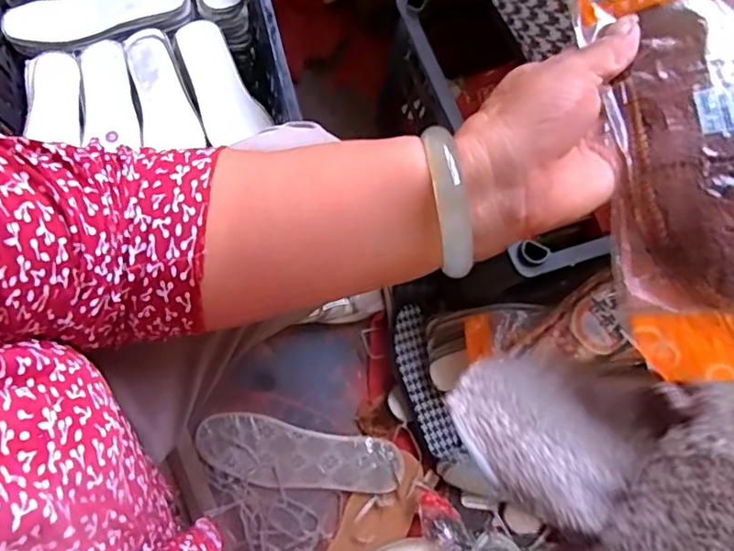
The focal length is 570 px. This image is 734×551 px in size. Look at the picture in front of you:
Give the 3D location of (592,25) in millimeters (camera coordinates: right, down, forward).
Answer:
(115, -132, 314)

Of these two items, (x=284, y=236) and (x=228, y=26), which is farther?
(x=228, y=26)

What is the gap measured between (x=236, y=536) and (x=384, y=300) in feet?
1.17

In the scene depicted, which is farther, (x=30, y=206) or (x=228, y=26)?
(x=228, y=26)

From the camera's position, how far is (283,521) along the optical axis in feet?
2.46

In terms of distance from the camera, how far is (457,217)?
27.7 cm

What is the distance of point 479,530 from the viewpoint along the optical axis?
2.546ft

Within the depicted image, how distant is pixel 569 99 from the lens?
0.891ft

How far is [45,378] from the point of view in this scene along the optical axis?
0.760 ft

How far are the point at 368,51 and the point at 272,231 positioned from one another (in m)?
0.68

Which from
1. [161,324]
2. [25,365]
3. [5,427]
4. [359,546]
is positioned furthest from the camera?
[359,546]

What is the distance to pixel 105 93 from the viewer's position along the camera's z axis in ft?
2.14

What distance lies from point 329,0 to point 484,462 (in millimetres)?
835

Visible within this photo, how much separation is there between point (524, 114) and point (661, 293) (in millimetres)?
109

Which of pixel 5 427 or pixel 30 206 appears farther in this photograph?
pixel 30 206

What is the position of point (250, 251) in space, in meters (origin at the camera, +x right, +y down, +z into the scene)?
(-0.059, -0.012, 0.275)

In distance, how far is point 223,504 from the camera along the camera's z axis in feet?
2.38

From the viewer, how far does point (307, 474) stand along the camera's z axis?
2.498 ft

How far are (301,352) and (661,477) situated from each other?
1.863 feet

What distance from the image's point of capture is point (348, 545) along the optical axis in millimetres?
747

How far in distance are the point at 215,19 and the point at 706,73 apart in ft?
1.80

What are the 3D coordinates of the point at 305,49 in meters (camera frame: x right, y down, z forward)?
(-0.102, -0.366, 0.891)

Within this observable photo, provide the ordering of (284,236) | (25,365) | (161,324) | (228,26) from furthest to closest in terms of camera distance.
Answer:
(228,26)
(161,324)
(284,236)
(25,365)
